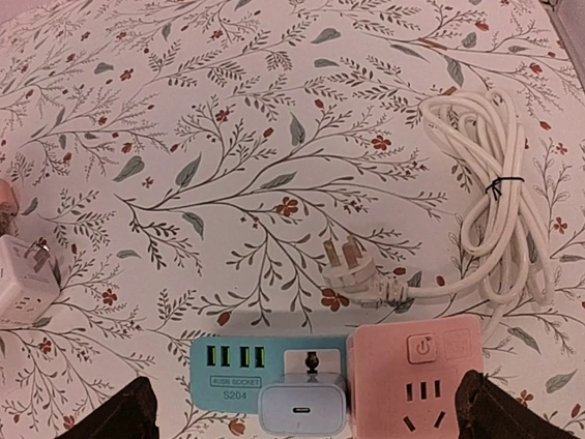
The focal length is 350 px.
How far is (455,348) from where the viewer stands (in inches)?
5.34

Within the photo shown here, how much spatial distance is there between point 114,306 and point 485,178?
0.306 meters

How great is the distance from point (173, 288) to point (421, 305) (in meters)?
0.181

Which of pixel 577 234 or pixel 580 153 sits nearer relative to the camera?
pixel 577 234

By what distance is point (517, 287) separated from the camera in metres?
0.197

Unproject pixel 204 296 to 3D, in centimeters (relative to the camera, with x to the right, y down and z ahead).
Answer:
(-6.4, 5.6, 24.9)

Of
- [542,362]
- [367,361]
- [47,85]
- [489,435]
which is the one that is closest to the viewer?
[489,435]

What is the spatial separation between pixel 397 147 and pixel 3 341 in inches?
16.24

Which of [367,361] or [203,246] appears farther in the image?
[203,246]

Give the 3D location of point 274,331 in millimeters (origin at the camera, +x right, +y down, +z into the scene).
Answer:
(-12, 77, 235)

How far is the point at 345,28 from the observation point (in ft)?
1.040

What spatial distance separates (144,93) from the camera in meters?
0.321

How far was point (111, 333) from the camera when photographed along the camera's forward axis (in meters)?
0.248

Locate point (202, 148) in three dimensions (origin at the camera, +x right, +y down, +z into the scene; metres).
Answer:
(-0.077, -0.060, 0.290)

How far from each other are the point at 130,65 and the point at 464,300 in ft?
1.297

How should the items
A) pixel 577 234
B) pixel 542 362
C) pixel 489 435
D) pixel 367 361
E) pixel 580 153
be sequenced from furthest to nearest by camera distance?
pixel 580 153 > pixel 577 234 > pixel 542 362 > pixel 367 361 > pixel 489 435

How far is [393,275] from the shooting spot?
23.7 centimetres

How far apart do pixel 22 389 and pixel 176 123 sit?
11.66 inches

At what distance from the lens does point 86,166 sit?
11.94 inches

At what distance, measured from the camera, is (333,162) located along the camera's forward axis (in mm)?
270

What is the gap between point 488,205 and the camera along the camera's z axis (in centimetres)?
23.8

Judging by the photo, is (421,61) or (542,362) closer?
(542,362)

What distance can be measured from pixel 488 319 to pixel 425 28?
282 mm
